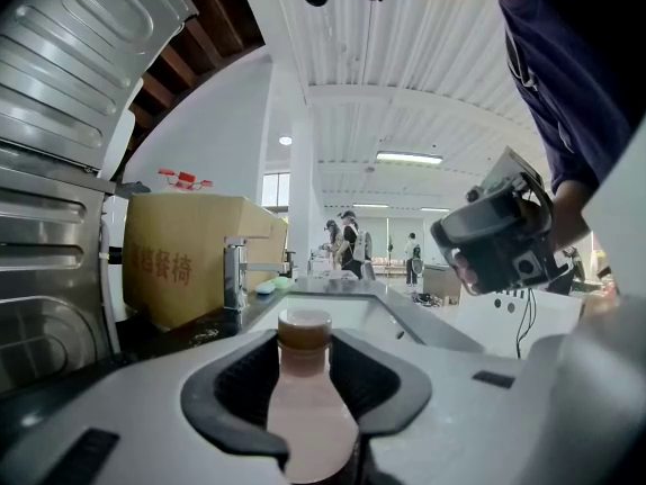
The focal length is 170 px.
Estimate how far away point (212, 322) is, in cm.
28.5
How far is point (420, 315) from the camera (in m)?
0.33
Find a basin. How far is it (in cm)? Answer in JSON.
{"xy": [378, 321], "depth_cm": 37.4}
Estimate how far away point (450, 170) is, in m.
2.98
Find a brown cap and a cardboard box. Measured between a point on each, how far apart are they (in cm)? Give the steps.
Brown cap: pixel (301, 329), depth ≈ 9.7 cm
Cardboard box: pixel (176, 234), depth ≈ 43.6 cm
Offset in the image plane ≈ 39.5 cm
Depth offset = 43.6 - 9.7 = 33.9 cm
Total distance = √(offset in the image plane² + depth offset²) = √(39.5² + 33.9²) = 52.1 cm
